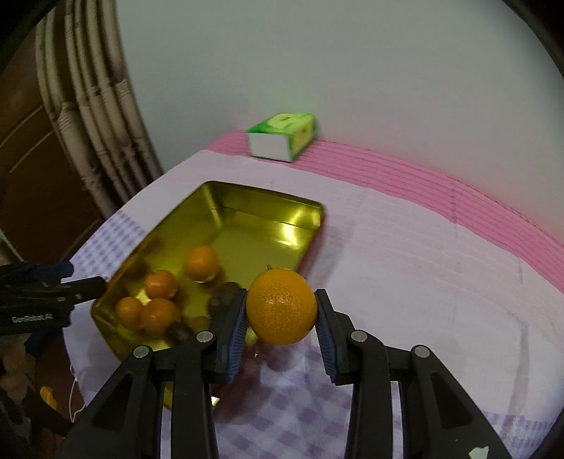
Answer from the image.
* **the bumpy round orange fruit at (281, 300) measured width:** 3.4 centimeters
